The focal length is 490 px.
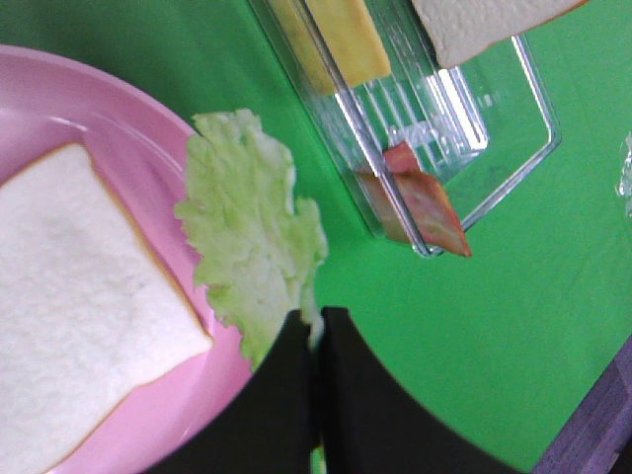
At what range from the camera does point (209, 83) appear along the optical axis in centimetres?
24.9

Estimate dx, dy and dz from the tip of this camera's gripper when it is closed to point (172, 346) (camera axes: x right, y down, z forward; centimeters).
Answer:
(-6.2, 2.5, 9.3)

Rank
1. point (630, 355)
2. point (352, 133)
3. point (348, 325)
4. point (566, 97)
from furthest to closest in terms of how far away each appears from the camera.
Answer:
1. point (630, 355)
2. point (566, 97)
3. point (352, 133)
4. point (348, 325)

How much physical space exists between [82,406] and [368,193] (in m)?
0.17

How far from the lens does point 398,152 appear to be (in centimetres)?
30.0

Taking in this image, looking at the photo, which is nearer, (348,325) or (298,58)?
(348,325)

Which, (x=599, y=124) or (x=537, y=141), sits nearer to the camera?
(x=537, y=141)

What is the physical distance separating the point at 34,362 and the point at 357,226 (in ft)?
0.58

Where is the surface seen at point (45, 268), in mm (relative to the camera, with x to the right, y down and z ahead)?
(-102, 20, 188)

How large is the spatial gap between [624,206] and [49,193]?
44.7 centimetres

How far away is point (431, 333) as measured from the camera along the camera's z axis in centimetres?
32.3

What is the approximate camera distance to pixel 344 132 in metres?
0.26

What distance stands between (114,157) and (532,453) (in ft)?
1.19

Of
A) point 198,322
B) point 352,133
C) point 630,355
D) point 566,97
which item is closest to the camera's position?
point 198,322

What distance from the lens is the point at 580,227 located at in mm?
401

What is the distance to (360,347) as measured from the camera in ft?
0.32

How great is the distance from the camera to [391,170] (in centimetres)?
24.1

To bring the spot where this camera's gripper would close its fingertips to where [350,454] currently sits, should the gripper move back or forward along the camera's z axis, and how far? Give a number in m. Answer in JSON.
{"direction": "back", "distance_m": 0.058}

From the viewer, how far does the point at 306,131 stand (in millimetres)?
276

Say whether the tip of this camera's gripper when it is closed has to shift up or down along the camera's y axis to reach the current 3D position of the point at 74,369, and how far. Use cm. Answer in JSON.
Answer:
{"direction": "down", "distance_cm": 2.8}

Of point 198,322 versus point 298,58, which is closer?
point 198,322

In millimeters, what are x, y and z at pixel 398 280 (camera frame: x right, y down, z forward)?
(54, 42, 310)

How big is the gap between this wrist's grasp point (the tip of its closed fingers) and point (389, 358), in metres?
0.20

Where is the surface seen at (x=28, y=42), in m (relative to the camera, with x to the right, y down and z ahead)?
(-0.122, -0.074, 0.210)

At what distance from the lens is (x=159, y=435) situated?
22.6 cm

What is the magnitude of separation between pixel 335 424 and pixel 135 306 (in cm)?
14.4

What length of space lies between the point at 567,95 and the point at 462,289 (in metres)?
0.19
